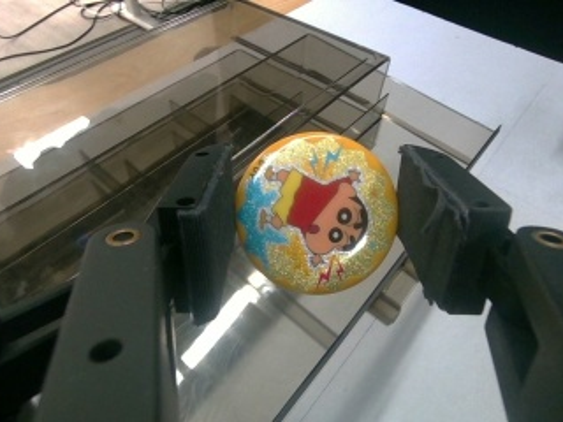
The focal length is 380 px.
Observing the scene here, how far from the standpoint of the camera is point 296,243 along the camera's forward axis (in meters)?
0.09

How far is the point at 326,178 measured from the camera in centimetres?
9.5

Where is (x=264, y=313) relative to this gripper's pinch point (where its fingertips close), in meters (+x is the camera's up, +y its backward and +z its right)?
(-0.068, -0.129, -0.017)

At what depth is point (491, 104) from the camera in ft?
1.25

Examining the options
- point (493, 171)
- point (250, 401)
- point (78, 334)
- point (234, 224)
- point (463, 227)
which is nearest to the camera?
point (78, 334)

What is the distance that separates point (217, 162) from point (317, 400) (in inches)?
6.34

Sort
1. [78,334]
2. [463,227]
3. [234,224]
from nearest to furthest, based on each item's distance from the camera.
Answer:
[78,334] < [463,227] < [234,224]

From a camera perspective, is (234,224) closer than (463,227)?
No

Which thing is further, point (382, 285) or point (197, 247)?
point (382, 285)

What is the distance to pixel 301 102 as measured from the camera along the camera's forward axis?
29.1 centimetres

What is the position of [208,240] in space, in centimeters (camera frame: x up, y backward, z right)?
(-0.6, -8.1, -1.5)

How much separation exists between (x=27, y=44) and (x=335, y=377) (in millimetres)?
1965

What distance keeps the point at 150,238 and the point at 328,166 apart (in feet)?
0.15

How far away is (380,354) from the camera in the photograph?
222 millimetres

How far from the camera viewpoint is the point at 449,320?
9.29 inches

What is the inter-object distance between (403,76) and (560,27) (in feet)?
0.87

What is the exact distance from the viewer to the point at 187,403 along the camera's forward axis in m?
0.20

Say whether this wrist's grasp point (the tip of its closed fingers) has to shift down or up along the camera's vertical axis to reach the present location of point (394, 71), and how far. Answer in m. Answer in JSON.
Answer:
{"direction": "up", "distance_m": 0.148}

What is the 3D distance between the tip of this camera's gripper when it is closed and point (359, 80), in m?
0.14

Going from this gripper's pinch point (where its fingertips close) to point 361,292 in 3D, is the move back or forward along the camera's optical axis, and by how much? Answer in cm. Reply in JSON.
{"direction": "forward", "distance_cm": 14.0}

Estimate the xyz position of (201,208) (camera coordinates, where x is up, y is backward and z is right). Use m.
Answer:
(0.001, -0.080, -0.016)

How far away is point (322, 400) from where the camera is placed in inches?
8.12

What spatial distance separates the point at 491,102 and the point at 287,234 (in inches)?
14.82

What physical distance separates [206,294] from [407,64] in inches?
16.27

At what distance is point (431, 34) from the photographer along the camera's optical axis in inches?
18.43

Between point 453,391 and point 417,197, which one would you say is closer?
point 417,197

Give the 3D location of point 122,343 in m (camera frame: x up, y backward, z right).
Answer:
(-0.019, -0.054, -0.022)
